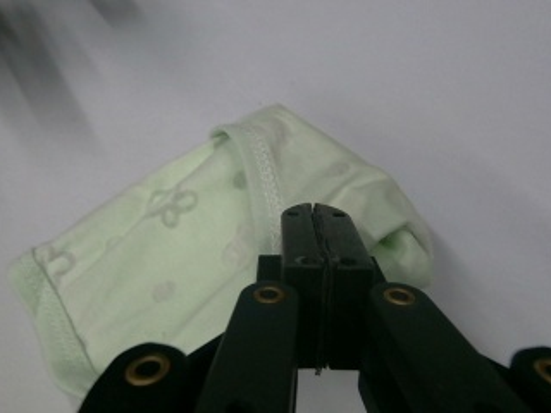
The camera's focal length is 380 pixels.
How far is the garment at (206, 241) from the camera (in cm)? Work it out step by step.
Physical size ≈ 14.0 cm
Edges: (25, 300), (393, 181)
Size in the image = √((393 − 25)² + (300 − 181)²) = 387 px
Depth = focal length × physical size ÷ size in the image = 380 × 14.0 ÷ 387 = 13.7 cm
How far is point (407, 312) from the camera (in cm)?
6.7
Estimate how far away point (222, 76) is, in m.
0.203
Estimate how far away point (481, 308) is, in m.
0.141
